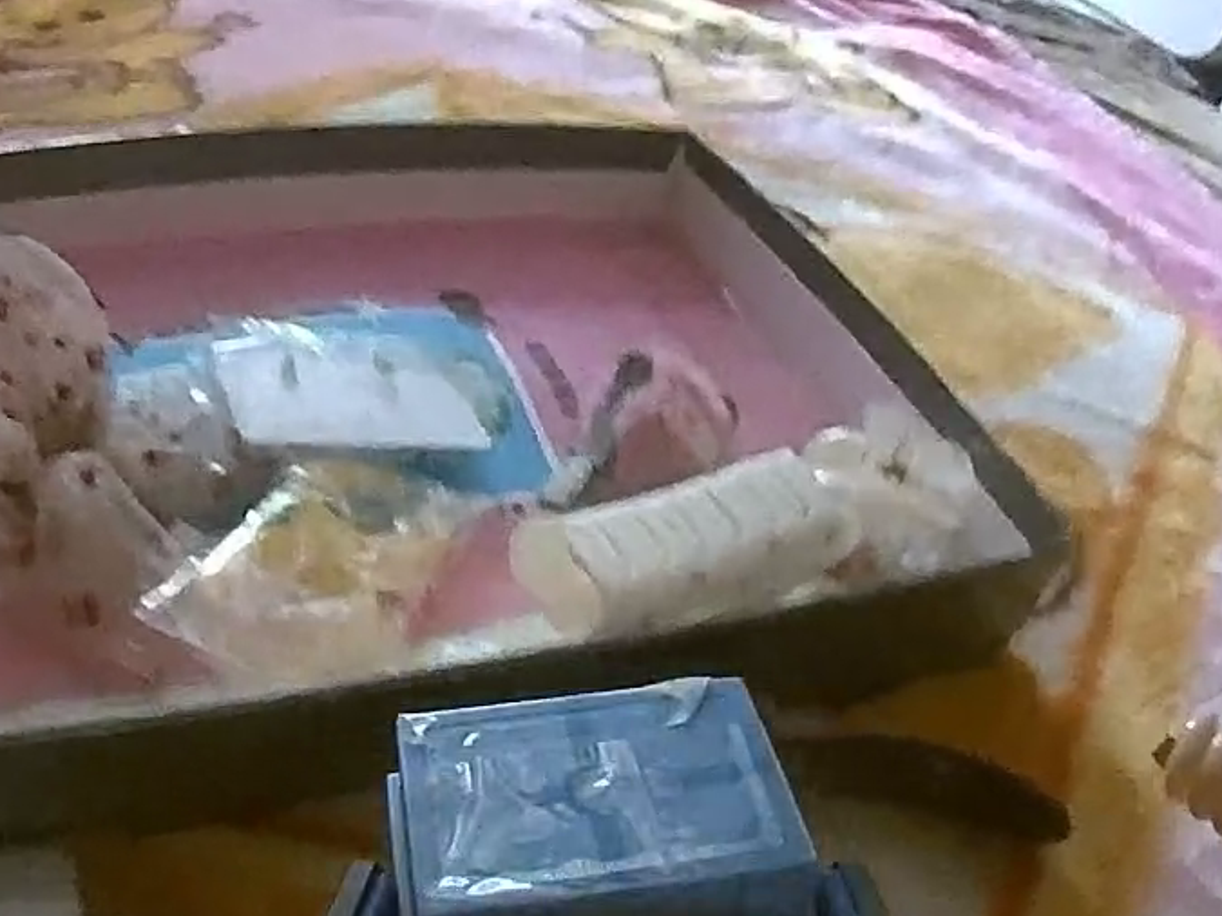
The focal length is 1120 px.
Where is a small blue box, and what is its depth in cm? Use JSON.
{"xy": [596, 857], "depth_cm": 10.9}
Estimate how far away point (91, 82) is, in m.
0.417
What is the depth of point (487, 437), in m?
0.287
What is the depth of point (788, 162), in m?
0.478
